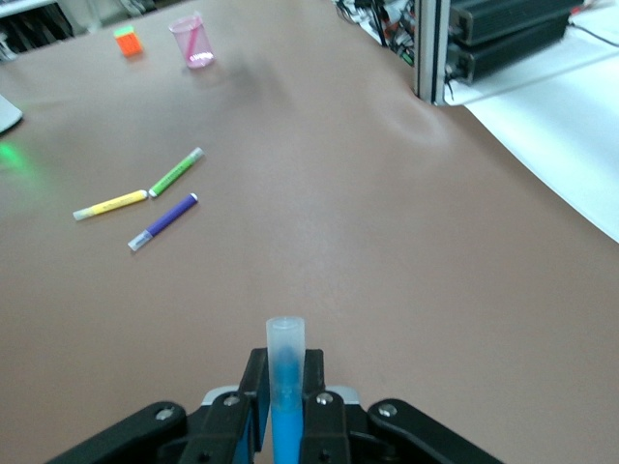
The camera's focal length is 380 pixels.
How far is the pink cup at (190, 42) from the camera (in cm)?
100.4
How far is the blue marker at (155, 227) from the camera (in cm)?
59.1
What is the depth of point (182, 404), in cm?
40.2
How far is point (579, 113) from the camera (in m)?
0.591
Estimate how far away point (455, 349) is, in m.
0.386
